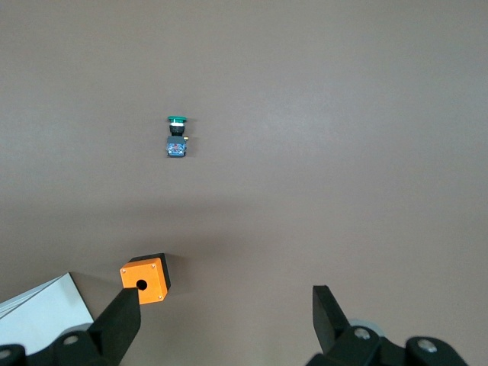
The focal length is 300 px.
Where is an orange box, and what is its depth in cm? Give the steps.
Location: (146, 274)
Edge pixels: (123, 284), (168, 275)
Size in pixels = √((168 - 123)² + (284 - 275)²) = 46 px
Actual size ≈ 8.8 cm
Depth = focal length · actual size / size in pixels = 300 · 8.8 / 46 = 57.4 cm
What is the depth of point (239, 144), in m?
0.609
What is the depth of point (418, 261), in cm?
63.6
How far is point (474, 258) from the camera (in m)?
0.635
